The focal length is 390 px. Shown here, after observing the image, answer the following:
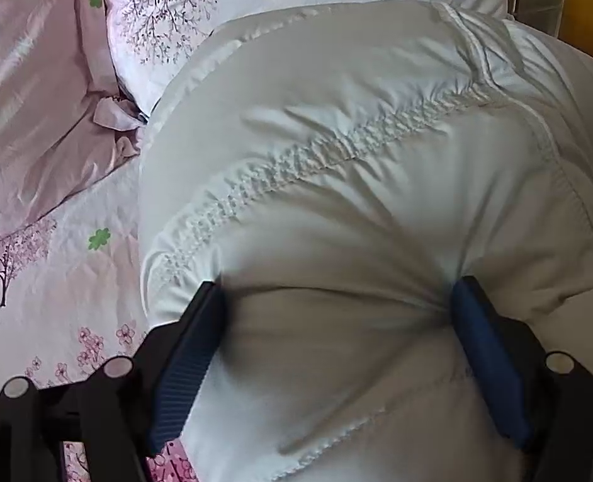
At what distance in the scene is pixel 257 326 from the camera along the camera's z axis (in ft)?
0.362

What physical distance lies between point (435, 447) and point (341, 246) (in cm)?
6.2

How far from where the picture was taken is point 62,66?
305 mm

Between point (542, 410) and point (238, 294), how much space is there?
0.293 feet

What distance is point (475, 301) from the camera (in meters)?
0.096

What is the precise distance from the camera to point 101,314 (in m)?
0.256

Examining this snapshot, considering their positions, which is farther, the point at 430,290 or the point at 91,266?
the point at 91,266

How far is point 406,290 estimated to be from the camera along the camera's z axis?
11.1cm

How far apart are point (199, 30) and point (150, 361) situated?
0.327 metres

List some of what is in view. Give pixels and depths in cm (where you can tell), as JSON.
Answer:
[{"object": "pink floral bed", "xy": [28, 263], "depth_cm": 29.6}, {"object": "puffy cream padded jacket", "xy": [374, 187]}]

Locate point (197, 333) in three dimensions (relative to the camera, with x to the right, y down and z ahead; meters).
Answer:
(-0.026, 0.025, 0.098)

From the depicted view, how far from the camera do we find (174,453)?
0.611ft

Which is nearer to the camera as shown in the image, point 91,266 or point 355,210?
point 355,210

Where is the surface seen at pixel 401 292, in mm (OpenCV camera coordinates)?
(31, 16, 111)

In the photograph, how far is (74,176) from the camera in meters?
0.341

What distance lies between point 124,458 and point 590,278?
0.474 ft

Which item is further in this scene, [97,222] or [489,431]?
[97,222]

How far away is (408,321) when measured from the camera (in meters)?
0.108
